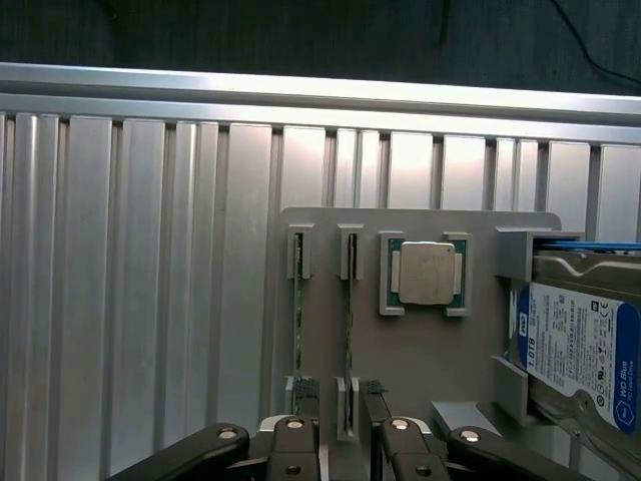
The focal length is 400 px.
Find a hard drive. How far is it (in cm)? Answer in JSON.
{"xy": [587, 351], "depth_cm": 20.0}
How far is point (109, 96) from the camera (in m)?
0.292
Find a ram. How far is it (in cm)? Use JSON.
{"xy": [348, 330], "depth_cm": 27.9}
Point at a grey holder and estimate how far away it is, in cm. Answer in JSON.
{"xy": [422, 351], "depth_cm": 28.7}
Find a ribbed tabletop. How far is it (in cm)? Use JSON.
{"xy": [149, 302], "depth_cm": 29.3}
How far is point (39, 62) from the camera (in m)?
1.127
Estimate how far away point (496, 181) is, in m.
0.294
